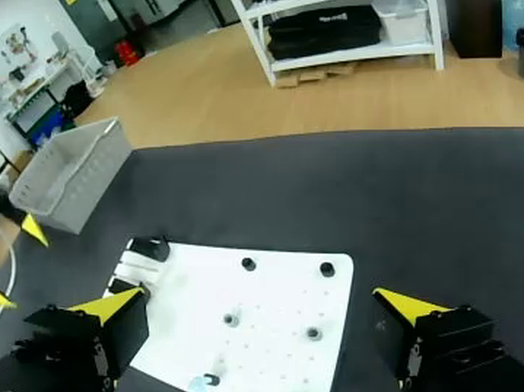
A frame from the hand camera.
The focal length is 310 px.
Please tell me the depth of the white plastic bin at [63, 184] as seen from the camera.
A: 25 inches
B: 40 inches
A
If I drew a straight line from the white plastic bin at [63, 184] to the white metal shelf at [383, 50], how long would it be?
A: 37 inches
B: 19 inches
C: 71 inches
C
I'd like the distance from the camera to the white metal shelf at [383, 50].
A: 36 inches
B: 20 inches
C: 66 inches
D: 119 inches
C
